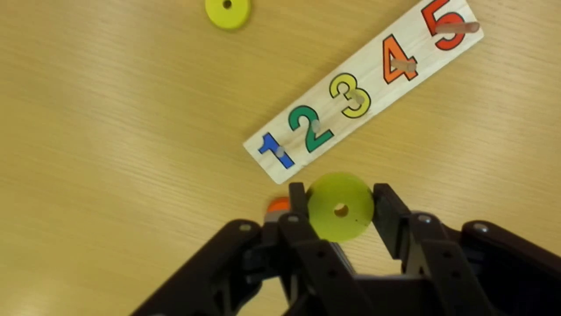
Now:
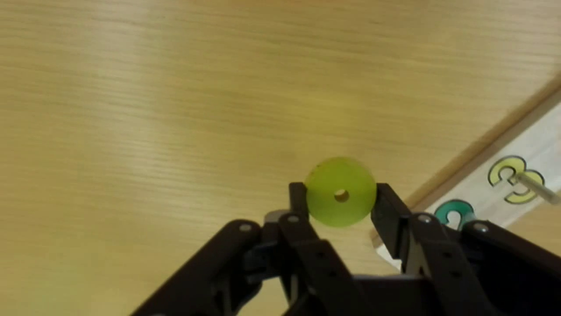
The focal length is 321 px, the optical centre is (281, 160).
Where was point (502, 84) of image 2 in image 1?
[349, 16]
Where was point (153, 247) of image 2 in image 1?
[63, 115]
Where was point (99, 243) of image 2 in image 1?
[17, 103]
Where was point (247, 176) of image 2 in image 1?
[149, 60]
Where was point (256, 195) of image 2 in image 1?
[155, 80]
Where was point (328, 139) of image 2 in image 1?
[216, 38]
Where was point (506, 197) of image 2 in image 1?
[346, 111]
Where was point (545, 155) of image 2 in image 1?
[373, 78]
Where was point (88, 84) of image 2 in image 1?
out of view
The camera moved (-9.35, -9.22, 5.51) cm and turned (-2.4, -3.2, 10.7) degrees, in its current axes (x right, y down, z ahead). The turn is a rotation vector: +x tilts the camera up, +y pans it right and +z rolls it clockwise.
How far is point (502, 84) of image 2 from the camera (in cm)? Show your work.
In image 1: (349, 16)
Lens distortion: small
Without the rotation = (349, 16) rotated by (2.4, 3.2, -10.7) degrees = (339, -14)
Parallax in x = 339 - 502 = -163 px
Pixels from centre = 339 - 281 = 58 px
Depth = (focal length * move right - pixels from centre * move ahead) / parallax = (321 * (-9.35) - 58 * 5.51) / (-163) = (-3001.35 - 319.58) / (-163) = -3320.93 / (-163) = 20.4 cm
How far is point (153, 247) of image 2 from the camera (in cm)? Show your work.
In image 1: (63, 115)
Lens distortion: small
Without the rotation = (63, 115) rotated by (2.4, 3.2, -10.7) degrees = (82, 142)
Parallax in y = 142 - 247 = -105 px
Pixels from centre = 142 - 160 = -18 px
Depth = (focal length * move down - pixels from centre * move ahead) / parallax = (321 * (-9.22) - (-18) * 5.51) / (-105) = (-2959.62 - (-99.18)) / (-105) = -2860.44 / (-105) = 27.2 cm
